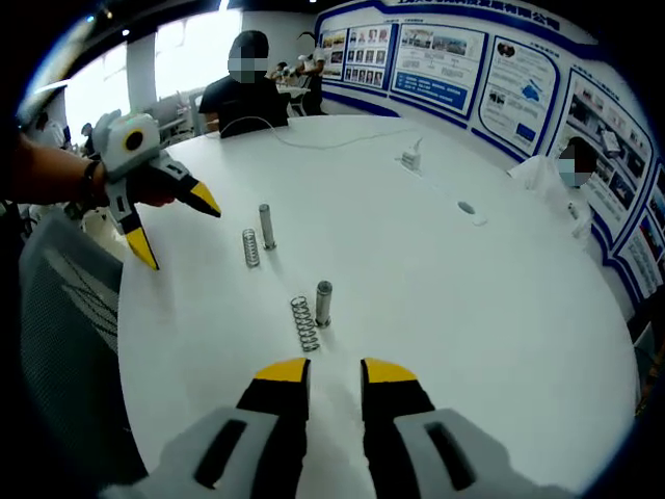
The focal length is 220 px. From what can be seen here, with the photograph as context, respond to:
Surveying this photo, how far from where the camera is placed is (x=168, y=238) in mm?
250

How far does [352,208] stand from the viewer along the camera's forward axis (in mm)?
326

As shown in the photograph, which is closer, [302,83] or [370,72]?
[302,83]

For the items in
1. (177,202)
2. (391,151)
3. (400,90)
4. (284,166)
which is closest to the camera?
(177,202)

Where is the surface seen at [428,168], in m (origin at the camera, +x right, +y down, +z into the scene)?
(0.231, -0.219, 0.483)

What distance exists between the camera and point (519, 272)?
0.900 ft

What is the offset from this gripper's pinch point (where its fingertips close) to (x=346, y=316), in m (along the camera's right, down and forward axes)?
(0.006, -0.004, 0.082)

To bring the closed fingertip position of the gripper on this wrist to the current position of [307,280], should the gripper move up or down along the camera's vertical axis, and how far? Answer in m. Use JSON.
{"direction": "up", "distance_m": 0.037}

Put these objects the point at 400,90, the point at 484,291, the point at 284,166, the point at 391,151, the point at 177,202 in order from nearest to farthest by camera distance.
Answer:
the point at 484,291 → the point at 177,202 → the point at 284,166 → the point at 391,151 → the point at 400,90

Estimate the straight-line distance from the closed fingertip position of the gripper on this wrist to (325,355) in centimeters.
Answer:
6.0

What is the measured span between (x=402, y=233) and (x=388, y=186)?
13.2 cm

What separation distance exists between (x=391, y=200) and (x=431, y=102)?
2375mm

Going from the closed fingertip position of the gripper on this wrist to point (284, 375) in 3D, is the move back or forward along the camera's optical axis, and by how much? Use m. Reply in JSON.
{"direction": "back", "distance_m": 0.040}

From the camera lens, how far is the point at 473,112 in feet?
4.794

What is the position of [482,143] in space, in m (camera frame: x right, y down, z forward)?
(1.408, -1.085, 1.555)

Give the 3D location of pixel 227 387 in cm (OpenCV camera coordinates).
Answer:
(-9.3, 11.1, 14.6)

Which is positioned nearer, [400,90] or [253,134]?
[253,134]

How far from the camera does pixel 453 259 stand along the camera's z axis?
0.904 feet

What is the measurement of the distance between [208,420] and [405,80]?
118.94 inches

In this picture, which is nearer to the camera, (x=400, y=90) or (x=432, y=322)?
(x=432, y=322)

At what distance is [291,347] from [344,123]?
765 millimetres

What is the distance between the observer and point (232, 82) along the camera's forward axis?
0.710m

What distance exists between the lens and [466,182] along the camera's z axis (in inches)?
18.63

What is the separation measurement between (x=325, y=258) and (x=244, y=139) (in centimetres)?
50.2

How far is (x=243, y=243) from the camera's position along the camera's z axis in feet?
0.841

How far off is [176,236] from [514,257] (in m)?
0.557

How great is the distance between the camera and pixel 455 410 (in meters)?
0.144
